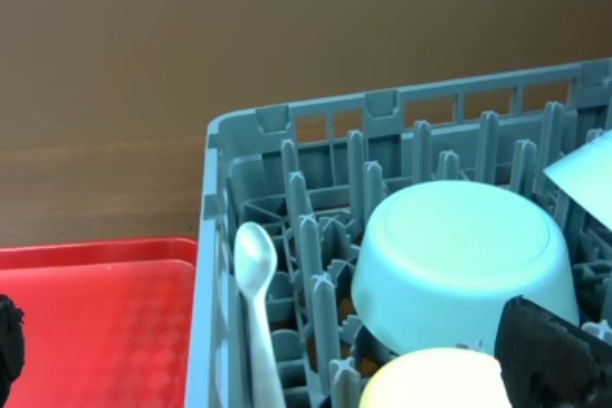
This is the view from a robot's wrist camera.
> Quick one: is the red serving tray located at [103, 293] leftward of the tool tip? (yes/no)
Yes.
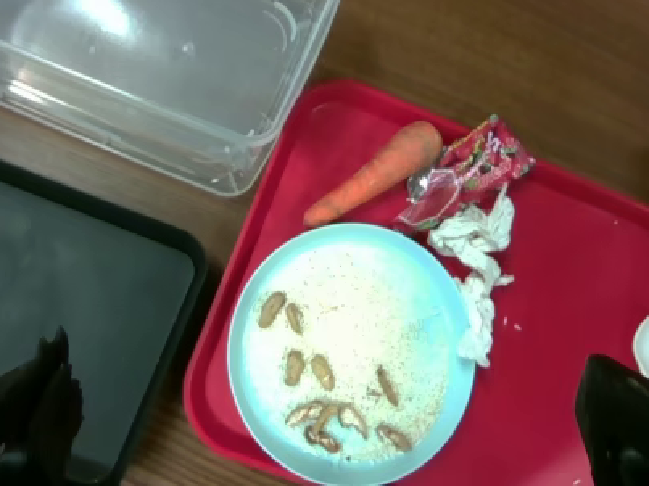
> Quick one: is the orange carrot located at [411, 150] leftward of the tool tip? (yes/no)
No.
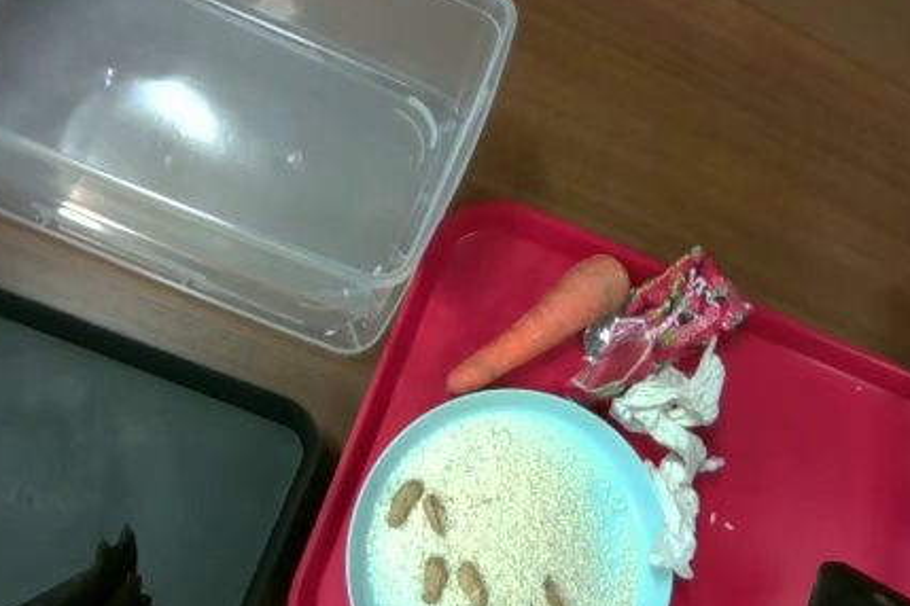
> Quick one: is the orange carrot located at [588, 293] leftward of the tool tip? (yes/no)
No.
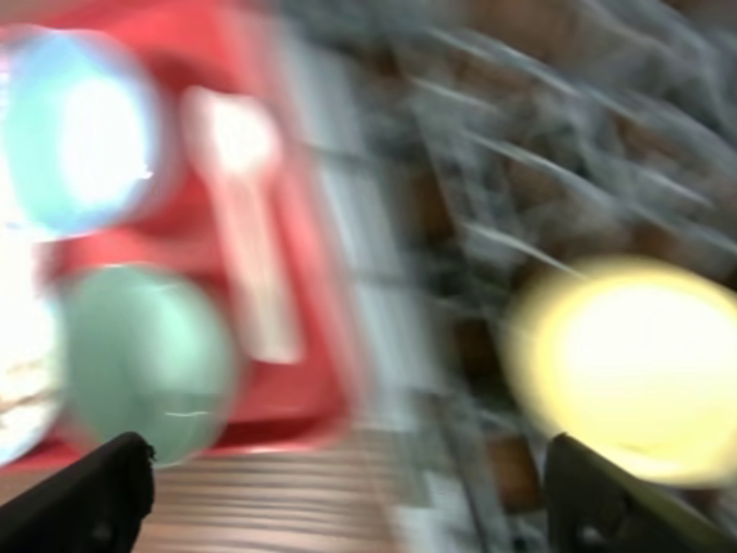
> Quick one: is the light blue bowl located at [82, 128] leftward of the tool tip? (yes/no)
Yes.
